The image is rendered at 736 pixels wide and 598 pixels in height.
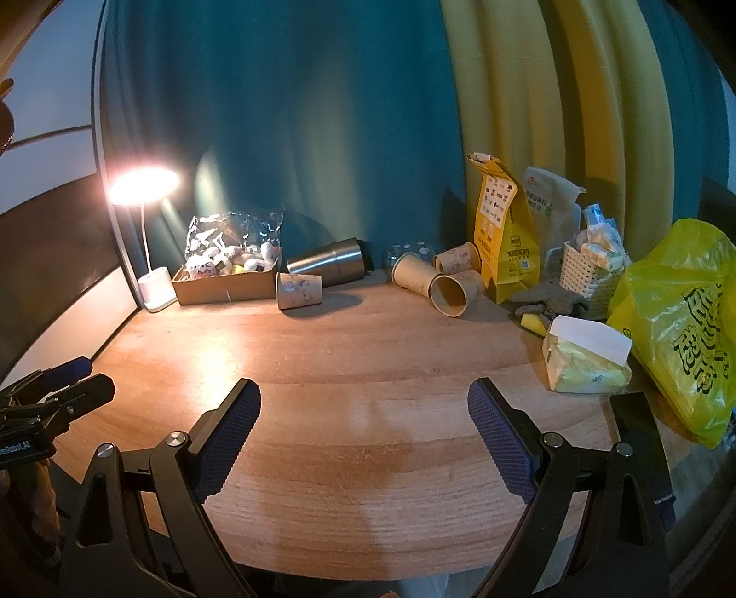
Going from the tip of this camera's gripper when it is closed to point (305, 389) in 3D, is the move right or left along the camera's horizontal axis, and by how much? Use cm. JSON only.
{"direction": "left", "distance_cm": 7.7}

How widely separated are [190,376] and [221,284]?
0.230 metres

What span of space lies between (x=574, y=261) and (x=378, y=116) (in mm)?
463

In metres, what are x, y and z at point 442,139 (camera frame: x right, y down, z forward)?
(0.170, -0.347, 0.523)

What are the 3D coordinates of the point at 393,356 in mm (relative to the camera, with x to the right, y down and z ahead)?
(43, 79, 400)

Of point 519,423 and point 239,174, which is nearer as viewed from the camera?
point 519,423

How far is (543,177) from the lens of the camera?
0.429 meters

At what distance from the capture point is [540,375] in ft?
1.059

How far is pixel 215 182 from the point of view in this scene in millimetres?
535

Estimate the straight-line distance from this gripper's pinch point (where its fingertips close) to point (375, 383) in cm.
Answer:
23.9

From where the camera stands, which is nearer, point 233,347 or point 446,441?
point 446,441

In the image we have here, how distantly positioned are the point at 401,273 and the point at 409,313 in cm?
9.4

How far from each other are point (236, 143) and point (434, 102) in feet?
1.417

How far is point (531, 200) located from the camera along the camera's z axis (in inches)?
18.64

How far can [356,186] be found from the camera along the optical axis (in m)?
0.571

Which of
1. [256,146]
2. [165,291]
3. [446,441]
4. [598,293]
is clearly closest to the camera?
[446,441]

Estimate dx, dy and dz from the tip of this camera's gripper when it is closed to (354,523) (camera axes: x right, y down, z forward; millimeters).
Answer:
(-9, 167, 71)

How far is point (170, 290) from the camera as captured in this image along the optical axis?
601mm

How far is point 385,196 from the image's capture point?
579 millimetres

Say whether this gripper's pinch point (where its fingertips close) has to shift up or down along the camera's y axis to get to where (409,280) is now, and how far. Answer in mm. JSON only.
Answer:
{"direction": "up", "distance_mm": 74}

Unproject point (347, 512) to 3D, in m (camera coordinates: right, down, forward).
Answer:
(-0.015, 0.198, 0.211)

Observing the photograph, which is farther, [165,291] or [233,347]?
[165,291]

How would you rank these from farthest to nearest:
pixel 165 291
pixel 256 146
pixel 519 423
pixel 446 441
pixel 165 291, pixel 256 146, pixel 446 441, pixel 519 423

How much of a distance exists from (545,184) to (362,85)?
412 mm

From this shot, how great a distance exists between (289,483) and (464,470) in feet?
0.586

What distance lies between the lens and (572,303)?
1.074ft

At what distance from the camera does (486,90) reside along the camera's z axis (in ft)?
1.441
